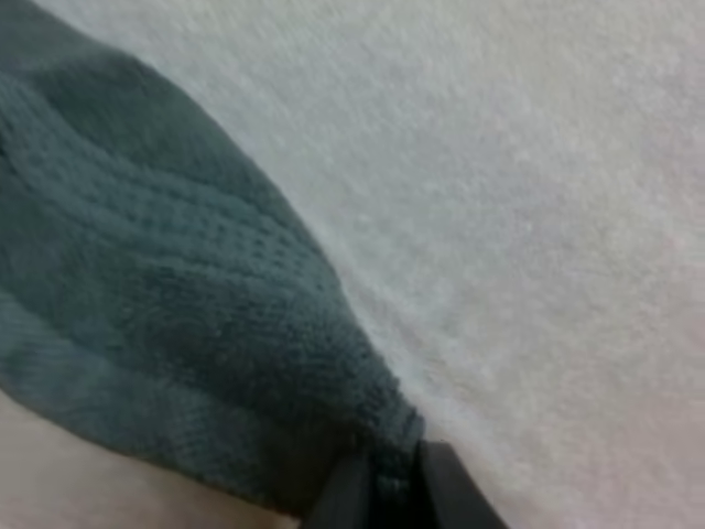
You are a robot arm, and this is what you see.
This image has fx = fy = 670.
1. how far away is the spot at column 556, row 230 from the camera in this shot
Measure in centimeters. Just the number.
39.8
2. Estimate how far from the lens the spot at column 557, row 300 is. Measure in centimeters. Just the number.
38.9
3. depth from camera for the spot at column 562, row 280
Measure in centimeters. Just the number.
39.2
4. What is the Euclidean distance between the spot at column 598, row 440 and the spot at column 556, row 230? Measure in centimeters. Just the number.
12.1
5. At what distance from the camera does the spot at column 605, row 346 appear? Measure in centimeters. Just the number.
39.1
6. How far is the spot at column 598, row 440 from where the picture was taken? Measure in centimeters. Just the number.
37.8
